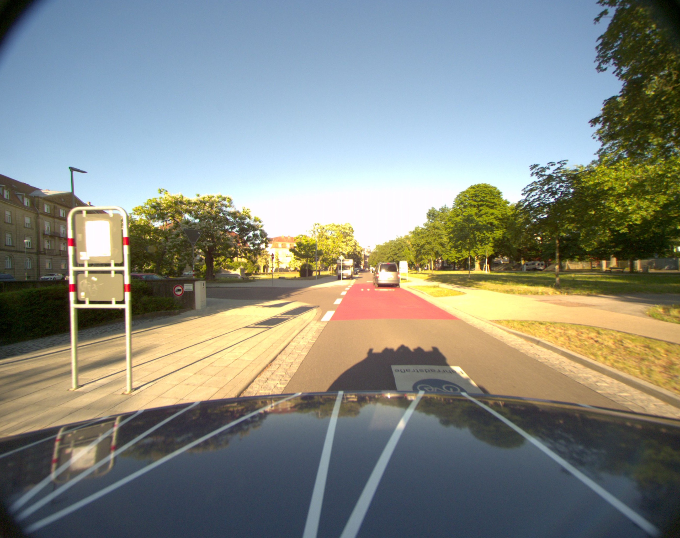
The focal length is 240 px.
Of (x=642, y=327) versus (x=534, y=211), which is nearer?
(x=642, y=327)

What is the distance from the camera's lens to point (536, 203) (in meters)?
11.8

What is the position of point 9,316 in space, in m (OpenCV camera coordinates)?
(-11.61, 1.57, 8.36)

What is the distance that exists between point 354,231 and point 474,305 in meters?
63.8

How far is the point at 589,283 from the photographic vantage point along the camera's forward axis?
16.1m

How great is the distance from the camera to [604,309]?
7693 mm

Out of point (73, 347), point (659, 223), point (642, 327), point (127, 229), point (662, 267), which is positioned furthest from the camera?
point (662, 267)

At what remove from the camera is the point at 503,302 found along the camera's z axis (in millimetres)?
10075

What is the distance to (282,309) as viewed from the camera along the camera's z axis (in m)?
9.57

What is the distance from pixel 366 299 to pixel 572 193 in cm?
1122

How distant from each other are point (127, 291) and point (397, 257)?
5915 centimetres

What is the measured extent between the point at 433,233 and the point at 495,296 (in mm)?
22673

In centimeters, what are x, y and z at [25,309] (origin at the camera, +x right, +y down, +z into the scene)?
(-1109, 134, 838)

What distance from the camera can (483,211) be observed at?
160 feet

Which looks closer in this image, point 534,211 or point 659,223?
point 534,211

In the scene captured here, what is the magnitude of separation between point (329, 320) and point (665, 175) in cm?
2532

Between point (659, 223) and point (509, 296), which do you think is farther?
point (659, 223)

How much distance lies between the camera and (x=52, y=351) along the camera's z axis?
482cm

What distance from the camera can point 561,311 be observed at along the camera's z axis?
7789mm

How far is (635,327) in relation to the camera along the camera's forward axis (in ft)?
18.6

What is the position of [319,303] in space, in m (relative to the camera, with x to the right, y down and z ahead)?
(-1.00, 1.45, 10.97)

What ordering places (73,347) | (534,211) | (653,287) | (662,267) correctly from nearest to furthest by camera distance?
1. (73,347)
2. (534,211)
3. (653,287)
4. (662,267)

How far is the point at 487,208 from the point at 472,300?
154ft
